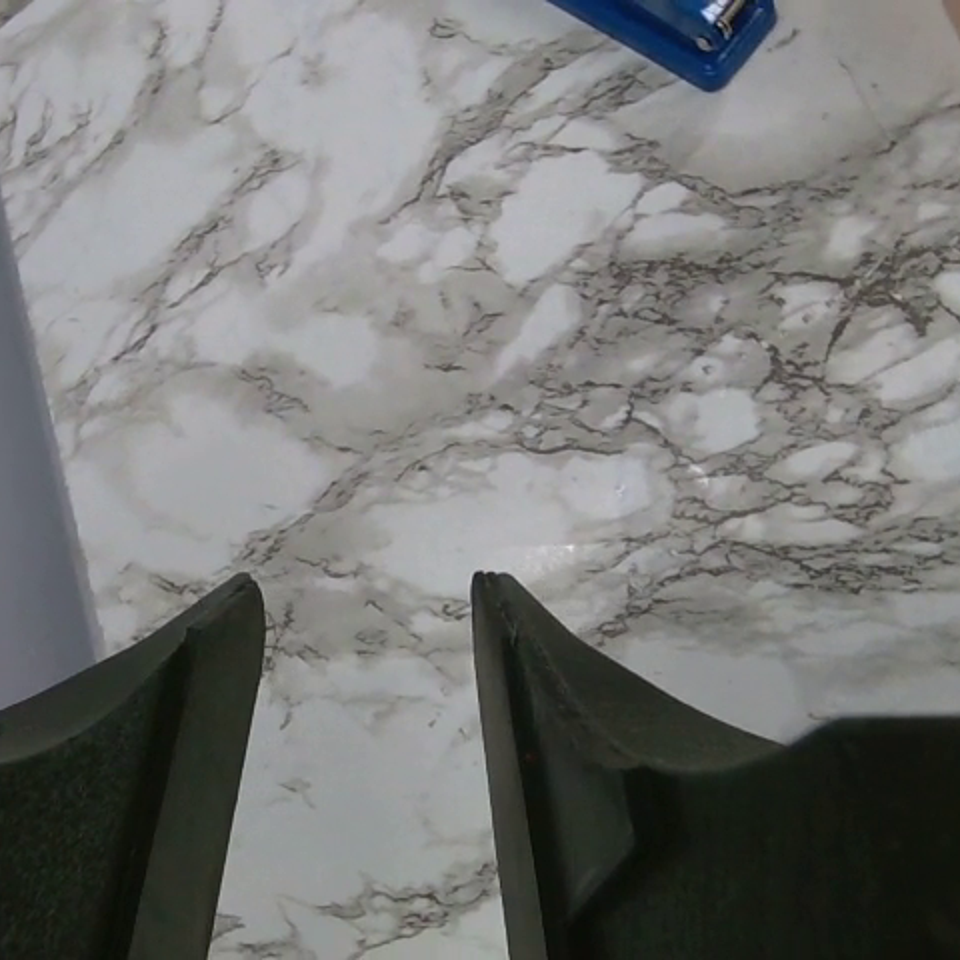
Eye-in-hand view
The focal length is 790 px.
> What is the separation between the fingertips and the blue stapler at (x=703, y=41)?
216 millimetres in a straight line.
